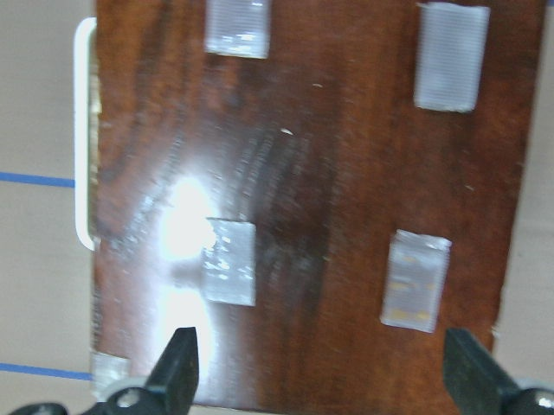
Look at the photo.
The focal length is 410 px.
the spot at pixel (x=309, y=338) z distance from camera: 25.4 cm
the spot at pixel (x=351, y=124)/the spot at pixel (x=529, y=191) closer to camera: The spot at pixel (x=351, y=124)
farther from lens, the spot at pixel (x=73, y=379) or the spot at pixel (x=144, y=222): The spot at pixel (x=73, y=379)
